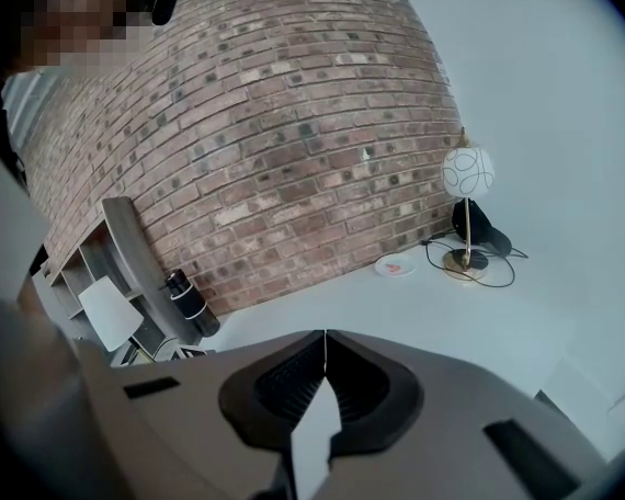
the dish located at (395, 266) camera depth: 551 millimeters
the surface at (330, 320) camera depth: 443 millimeters
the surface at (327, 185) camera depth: 517 millimeters
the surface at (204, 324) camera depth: 503 millimeters
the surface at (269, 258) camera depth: 574 millimeters
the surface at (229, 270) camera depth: 569 millimeters
